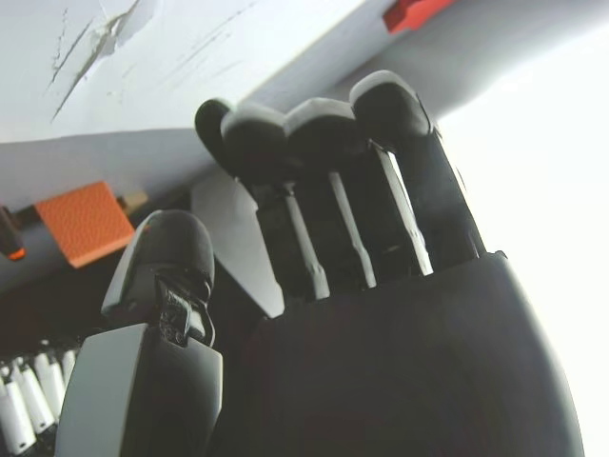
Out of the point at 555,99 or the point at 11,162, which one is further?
the point at 555,99

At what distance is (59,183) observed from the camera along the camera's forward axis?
0.833ft

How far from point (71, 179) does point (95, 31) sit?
18.7cm

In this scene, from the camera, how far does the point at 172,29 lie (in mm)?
142

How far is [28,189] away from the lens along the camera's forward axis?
23.4 cm

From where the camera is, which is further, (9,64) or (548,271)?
(548,271)

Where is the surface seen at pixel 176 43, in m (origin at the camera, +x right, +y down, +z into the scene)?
(-0.074, -0.099, 0.153)

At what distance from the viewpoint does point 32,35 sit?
107 mm

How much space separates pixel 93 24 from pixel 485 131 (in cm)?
34.0

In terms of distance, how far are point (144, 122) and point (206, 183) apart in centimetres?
28.8

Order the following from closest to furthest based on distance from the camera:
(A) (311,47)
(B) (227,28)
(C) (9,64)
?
(C) (9,64)
(B) (227,28)
(A) (311,47)

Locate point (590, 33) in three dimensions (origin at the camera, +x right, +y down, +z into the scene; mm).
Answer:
(235, -186, 270)

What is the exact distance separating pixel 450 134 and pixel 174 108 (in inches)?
10.97

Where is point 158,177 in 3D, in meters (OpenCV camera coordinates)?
(-0.203, -0.080, 0.380)

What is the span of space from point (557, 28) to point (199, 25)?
1.024 ft

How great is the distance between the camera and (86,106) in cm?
16.6

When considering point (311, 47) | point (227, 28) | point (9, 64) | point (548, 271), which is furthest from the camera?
point (548, 271)

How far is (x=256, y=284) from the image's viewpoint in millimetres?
541

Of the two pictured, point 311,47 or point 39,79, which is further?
point 311,47

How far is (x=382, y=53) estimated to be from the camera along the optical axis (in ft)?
1.14

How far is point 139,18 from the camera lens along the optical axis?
126 mm

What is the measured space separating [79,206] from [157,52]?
0.21 meters

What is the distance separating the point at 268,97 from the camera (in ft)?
0.99
